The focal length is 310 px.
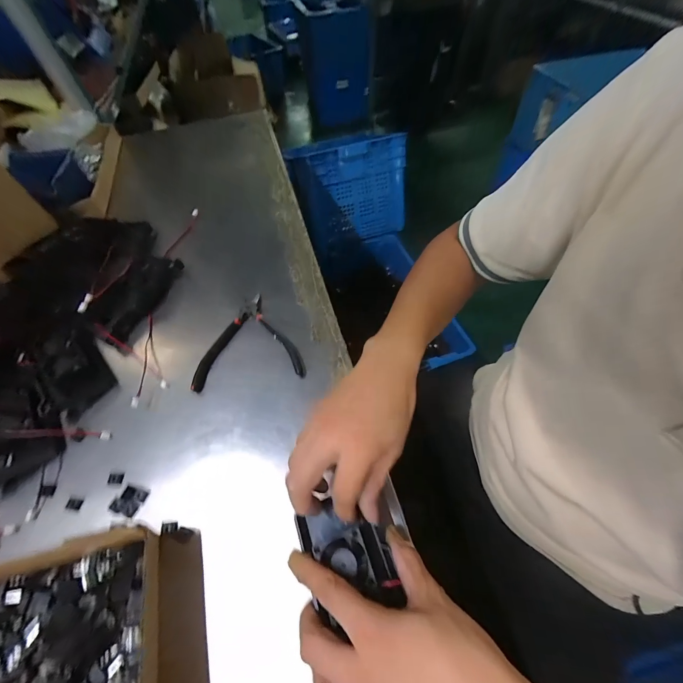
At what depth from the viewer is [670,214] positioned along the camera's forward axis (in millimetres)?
198

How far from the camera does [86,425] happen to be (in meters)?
0.352

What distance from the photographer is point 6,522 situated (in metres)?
0.299

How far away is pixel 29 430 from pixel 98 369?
89mm

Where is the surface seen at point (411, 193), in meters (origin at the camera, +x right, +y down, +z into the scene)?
(0.341, -0.728, 1.508)

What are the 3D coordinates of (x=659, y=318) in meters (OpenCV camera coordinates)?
(0.218, -0.016, 0.212)

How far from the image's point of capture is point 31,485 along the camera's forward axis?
31.7cm

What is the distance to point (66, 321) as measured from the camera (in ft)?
1.333

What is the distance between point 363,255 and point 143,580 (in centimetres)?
118.9

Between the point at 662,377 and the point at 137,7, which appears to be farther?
the point at 137,7

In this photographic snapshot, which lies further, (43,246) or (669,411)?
(43,246)

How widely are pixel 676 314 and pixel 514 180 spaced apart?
18.9 centimetres

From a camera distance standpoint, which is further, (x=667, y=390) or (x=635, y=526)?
(x=635, y=526)

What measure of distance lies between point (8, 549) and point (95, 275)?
32.8 cm

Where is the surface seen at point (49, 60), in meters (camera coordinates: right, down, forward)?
(-0.613, -0.589, 0.640)

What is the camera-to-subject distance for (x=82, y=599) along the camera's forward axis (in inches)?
9.40

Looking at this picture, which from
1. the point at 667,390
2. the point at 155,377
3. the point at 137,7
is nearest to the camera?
the point at 667,390

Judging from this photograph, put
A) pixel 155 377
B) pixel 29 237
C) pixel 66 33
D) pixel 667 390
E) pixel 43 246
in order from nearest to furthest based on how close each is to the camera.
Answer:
1. pixel 667 390
2. pixel 155 377
3. pixel 43 246
4. pixel 29 237
5. pixel 66 33

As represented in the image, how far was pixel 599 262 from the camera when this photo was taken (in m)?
0.239

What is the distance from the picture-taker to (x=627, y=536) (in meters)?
0.264

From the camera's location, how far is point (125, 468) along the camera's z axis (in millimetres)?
325

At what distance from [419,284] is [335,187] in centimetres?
87.8

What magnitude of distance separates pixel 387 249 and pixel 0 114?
1128mm
